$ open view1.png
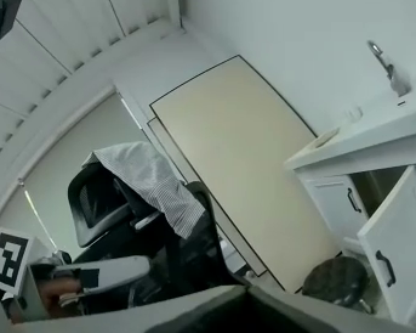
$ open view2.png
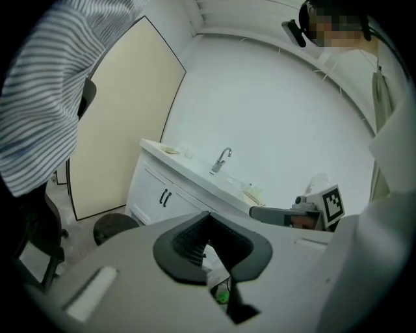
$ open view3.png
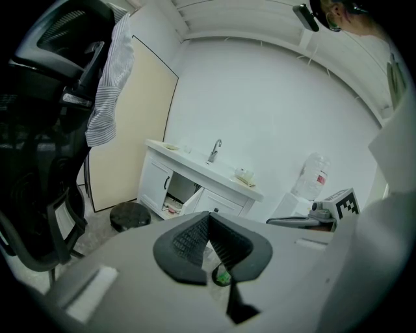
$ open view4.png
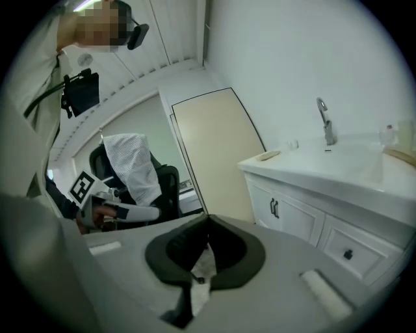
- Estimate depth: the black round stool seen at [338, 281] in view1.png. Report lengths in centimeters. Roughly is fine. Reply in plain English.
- Somewhere near 58 cm.
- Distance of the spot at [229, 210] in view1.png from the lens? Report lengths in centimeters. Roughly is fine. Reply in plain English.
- I'd estimate 118 cm.
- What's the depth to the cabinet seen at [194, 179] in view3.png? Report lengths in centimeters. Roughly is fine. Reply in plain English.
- Maybe 69 cm.
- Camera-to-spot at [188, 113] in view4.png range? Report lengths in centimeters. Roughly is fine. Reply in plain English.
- 117 cm.
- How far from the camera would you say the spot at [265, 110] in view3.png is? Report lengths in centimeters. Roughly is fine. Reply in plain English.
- 91 cm.
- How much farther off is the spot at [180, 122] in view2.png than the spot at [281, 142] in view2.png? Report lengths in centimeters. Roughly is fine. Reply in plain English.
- Close to 24 cm.
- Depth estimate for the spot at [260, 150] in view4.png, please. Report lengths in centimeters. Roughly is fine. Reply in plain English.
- Looks like 110 cm.
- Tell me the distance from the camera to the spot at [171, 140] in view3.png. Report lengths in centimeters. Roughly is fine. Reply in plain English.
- The spot at [171, 140] in view3.png sits about 128 cm away.
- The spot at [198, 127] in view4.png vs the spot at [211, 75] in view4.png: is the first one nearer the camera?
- Yes
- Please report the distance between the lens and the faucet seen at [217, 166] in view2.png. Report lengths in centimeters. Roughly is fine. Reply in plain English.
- The faucet seen at [217, 166] in view2.png sits about 89 cm away.
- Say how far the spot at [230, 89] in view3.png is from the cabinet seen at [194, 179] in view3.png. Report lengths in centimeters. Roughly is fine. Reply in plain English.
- roughly 113 cm
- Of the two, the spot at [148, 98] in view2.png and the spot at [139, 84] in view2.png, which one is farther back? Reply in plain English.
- I'd go with the spot at [148, 98] in view2.png.
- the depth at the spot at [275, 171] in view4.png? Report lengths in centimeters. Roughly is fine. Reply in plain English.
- The camera is 36 cm from the spot at [275, 171] in view4.png.
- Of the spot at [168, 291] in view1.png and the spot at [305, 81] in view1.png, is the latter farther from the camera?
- Yes
